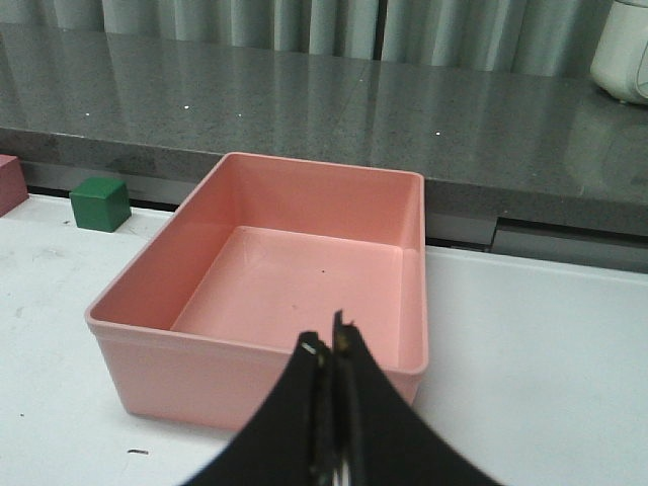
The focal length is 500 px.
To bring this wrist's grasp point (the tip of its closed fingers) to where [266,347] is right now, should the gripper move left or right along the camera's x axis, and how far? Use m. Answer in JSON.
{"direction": "left", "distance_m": 0.039}

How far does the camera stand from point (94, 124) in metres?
0.69

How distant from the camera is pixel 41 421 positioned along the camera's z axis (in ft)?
1.29

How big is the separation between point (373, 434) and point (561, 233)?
61.9 centimetres

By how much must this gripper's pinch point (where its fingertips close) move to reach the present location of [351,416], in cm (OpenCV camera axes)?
(0.2, -0.3, -3.7)

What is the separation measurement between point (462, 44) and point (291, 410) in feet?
3.86

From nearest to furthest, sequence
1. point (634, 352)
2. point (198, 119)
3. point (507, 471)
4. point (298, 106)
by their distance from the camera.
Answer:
point (507, 471)
point (634, 352)
point (198, 119)
point (298, 106)

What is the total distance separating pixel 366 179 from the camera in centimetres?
58.9

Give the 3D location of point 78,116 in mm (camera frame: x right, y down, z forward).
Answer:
(-340, -161, 706)

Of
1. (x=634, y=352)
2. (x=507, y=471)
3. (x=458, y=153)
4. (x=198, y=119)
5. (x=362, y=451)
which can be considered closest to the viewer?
(x=362, y=451)

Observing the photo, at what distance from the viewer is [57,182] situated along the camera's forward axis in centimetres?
69.0

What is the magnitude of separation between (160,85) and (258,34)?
1.348ft

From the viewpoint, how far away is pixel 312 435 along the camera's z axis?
0.243 ft

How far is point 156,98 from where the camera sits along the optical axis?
2.607ft

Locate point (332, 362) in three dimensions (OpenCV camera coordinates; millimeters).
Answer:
(2, 26, 98)

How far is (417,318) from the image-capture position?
386mm

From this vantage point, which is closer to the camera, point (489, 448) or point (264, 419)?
point (264, 419)

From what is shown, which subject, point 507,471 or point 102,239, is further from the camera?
point 102,239

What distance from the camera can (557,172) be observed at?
635mm

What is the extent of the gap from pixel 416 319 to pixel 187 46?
3.194ft

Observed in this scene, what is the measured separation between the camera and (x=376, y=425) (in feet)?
0.25

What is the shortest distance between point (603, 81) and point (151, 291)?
2.935ft

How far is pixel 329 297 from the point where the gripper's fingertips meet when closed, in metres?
0.42

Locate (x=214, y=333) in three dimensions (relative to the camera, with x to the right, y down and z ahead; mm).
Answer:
(-102, 98, 477)

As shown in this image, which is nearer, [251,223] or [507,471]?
[507,471]

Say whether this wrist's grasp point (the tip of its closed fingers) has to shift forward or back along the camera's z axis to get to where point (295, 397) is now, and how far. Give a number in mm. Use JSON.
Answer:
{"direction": "back", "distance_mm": 33}

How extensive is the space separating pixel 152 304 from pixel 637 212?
1.743ft
